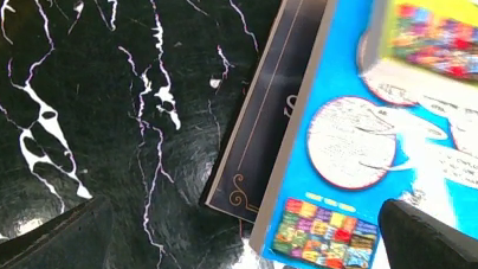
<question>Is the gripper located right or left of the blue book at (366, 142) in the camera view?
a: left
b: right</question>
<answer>a</answer>
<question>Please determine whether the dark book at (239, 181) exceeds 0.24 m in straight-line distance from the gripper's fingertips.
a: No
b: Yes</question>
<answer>a</answer>
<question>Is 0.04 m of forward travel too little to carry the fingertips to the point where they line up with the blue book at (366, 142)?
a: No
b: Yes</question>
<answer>b</answer>
